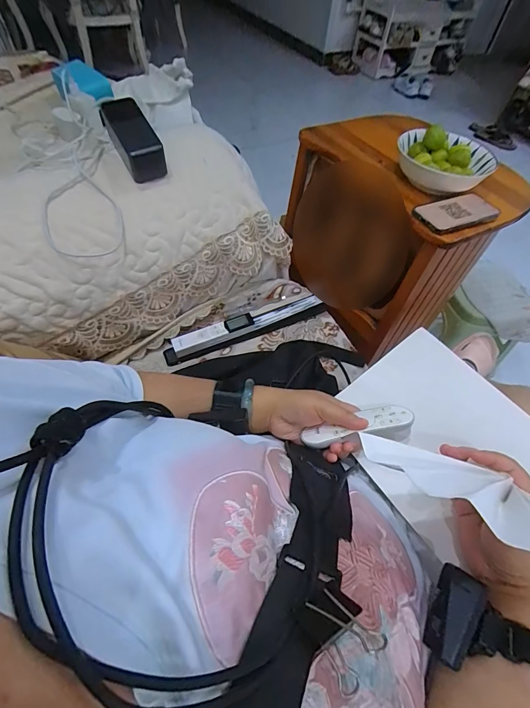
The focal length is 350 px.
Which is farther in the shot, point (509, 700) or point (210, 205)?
point (210, 205)

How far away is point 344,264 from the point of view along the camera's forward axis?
908 millimetres

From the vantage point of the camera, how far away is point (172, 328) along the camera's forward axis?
65.7 cm

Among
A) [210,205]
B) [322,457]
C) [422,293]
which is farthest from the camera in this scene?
[422,293]

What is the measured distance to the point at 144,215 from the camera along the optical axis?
21.91 inches

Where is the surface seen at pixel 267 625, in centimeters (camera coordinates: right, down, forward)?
(0.1, 16.2, 21.2)

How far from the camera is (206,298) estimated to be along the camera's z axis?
66.8cm

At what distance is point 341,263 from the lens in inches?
35.77

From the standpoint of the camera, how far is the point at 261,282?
72.4cm

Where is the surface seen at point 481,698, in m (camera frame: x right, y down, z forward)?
(0.165, 0.262, 0.271)

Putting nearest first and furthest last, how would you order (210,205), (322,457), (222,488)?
(222,488), (322,457), (210,205)

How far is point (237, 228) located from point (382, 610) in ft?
1.83

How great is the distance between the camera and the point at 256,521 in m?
0.25

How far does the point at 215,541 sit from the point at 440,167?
0.74m

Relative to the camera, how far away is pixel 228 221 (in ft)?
1.97

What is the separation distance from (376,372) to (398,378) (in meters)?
0.03

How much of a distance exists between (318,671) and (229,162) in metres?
0.64

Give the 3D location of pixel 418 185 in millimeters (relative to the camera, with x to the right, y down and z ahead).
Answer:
(296, -324, 684)

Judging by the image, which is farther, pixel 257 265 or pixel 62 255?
pixel 257 265

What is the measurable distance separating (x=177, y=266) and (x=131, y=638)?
51.4 cm

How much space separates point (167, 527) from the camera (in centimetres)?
21.5

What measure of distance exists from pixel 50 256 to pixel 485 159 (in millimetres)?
798
